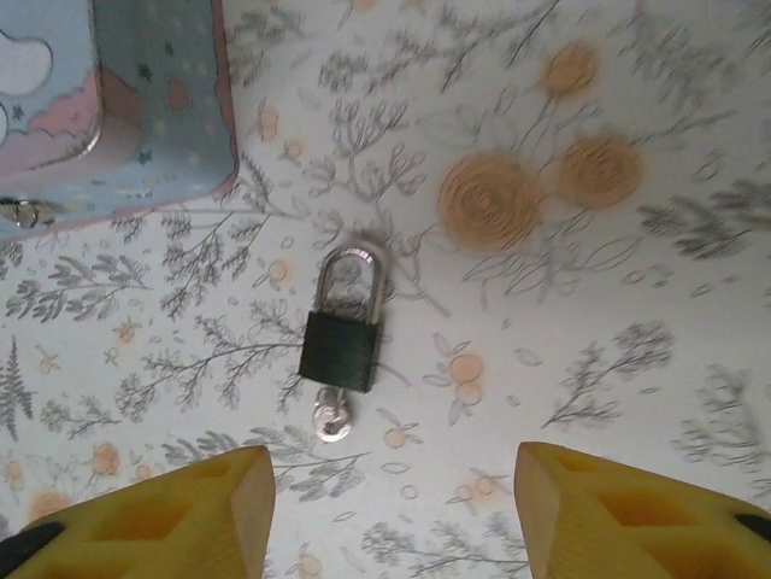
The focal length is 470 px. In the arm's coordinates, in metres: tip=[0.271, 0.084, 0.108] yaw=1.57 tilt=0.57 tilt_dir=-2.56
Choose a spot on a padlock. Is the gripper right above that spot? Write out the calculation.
Padlock: at (341, 344)
Going straight down, the gripper lands at: (475, 386)
Offset right in the picture: about -0.052 m
Offset up in the picture: about 0.017 m
Picture right, in the arm's axes = (cos(yaw), sin(yaw)) = (cos(1.57), sin(1.57)) = (0.001, 1.000)
Picture up, in the arm's axes = (-sin(yaw), cos(yaw)) = (-1.000, 0.001)
Move = offset right * picture right + offset up * picture up = -0.052 * (0.001, 1.000) + 0.017 * (-1.000, 0.001) = (-0.017, -0.052) m
Goal = tip + move = (0.271, 0.084) + (-0.017, -0.052) = (0.254, 0.032) m
Distance to move = sqrt((-0.017)^2 + (-0.052)^2) = 0.055 m
Lined up (within 0.02 m)? 0.055 >= 0.02, so no
